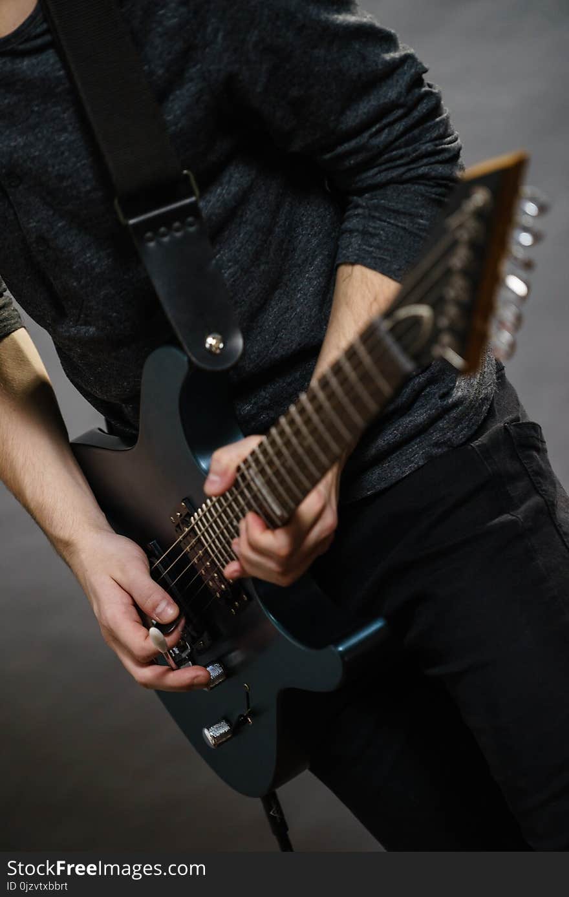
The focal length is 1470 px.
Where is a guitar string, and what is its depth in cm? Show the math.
Location: (238, 492)
Edge pixels: (157, 581), (450, 234)
Size in pixels = √((450 − 157)² + (581 − 234)²) = 454 px
Actual size ≈ 34.9 cm
Distance = focal length × actual size / size in pixels = 1470 × 34.9 / 454 = 113.0 cm
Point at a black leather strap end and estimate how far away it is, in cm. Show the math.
Location: (187, 279)
Edge pixels: (152, 203), (226, 369)
Size in pixels = √((226 − 152)² + (369 − 203)²) = 182 px
Actual size ≈ 13.4 cm
Distance = focal length × actual size / size in pixels = 1470 × 13.4 / 182 = 108.2 cm
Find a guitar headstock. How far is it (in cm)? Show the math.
Location: (472, 269)
Edge pixels: (425, 364), (520, 152)
Size in pixels = √((520 − 425)² + (364 − 152)²) = 232 px
Actual size ≈ 13.1 cm
Distance = focal length × actual size / size in pixels = 1470 × 13.1 / 232 = 83.0 cm
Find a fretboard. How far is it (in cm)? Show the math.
Location: (319, 428)
Edge pixels: (244, 514), (395, 342)
Size in pixels = √((395 − 244)² + (514 − 342)²) = 229 px
Actual size ≈ 14.4 cm
Distance = focal length × actual size / size in pixels = 1470 × 14.4 / 229 = 92.4 cm
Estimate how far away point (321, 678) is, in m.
1.057
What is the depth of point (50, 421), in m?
1.338
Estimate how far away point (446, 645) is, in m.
1.107
